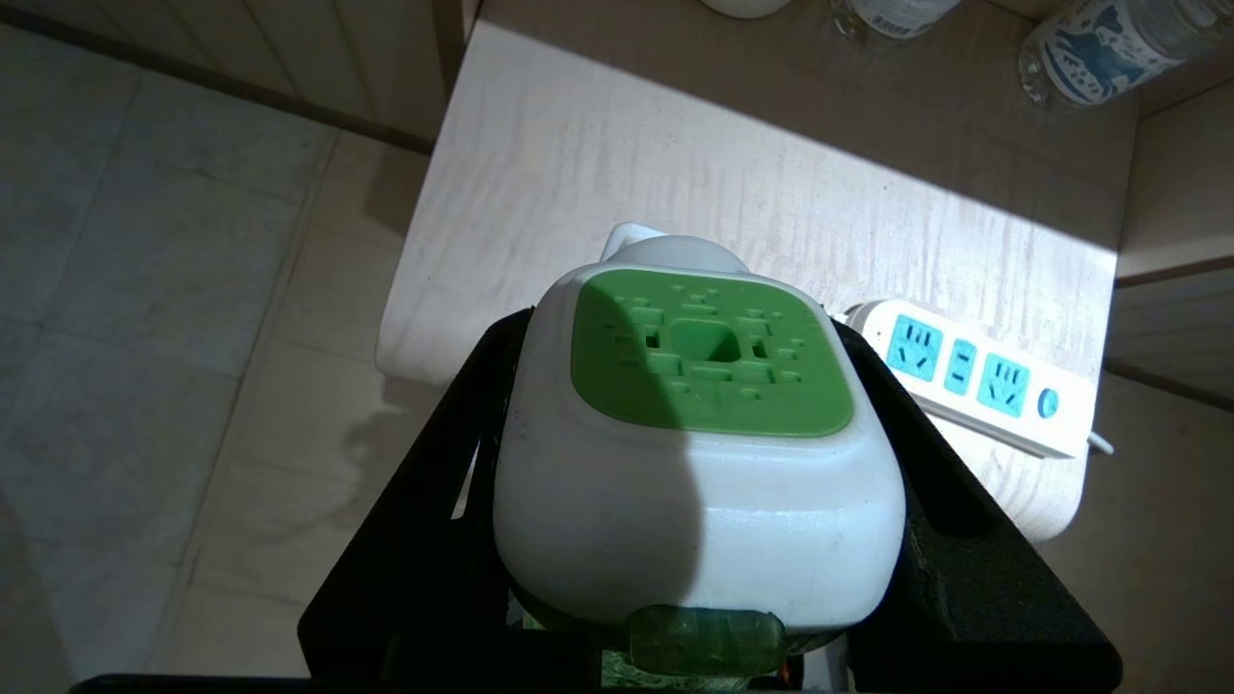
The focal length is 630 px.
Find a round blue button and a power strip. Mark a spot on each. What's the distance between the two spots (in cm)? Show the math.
Round blue button: at (1047, 403), depth ≈ 38.7 cm
Power strip: at (983, 384), depth ≈ 37.9 cm
Offset in the image plane ≈ 4.6 cm
Depth offset = 38.7 − 37.9 = 0.8 cm
Straight-line distance = √(offset in the image plane² + depth offset²) = √(4.6² + 0.8²) = 4.7 cm
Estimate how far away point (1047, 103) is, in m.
0.436
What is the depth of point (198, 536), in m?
1.021
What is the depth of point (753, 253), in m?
0.390
